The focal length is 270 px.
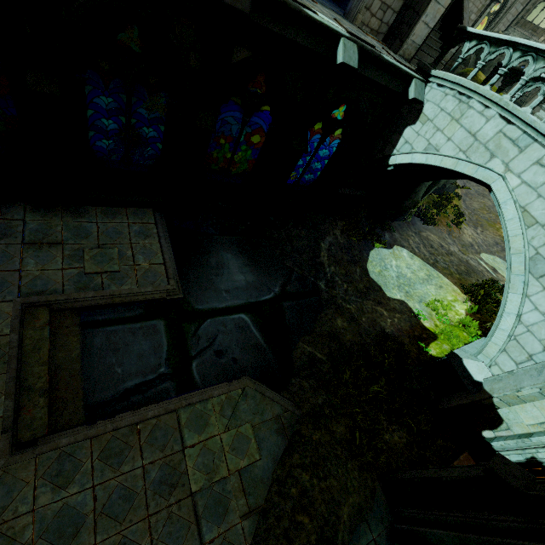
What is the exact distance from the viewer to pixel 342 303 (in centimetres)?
1066

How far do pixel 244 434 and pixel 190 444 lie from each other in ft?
4.06

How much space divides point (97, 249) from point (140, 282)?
4.81 ft

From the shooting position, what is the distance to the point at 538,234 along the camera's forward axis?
6.93 m

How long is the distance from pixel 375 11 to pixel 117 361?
1328cm

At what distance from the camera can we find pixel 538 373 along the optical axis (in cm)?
673

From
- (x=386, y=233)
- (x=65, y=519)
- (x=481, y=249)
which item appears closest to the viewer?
(x=65, y=519)

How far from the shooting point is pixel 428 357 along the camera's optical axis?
32.4ft

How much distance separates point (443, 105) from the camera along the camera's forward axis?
338 inches

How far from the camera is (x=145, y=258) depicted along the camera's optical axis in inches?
311

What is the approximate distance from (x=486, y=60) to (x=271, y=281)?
911 centimetres

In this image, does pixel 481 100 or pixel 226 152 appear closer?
pixel 481 100

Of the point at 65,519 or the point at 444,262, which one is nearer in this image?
the point at 65,519

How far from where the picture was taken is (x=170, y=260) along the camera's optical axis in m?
8.36

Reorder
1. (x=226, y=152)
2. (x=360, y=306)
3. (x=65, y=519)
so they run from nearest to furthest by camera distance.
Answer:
(x=65, y=519) < (x=360, y=306) < (x=226, y=152)

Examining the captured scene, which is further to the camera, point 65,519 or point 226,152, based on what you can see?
point 226,152

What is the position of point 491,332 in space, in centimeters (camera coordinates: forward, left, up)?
(795, -639, -175)

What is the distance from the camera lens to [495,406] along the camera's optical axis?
7.66 meters

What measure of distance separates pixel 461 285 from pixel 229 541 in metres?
14.5

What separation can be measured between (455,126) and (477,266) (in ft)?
40.2

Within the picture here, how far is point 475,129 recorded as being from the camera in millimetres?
7902

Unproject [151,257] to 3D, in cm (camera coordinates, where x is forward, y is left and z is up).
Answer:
(801, 357, 44)

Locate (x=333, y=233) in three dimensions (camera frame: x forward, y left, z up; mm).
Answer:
(12070, -2697, 1716)
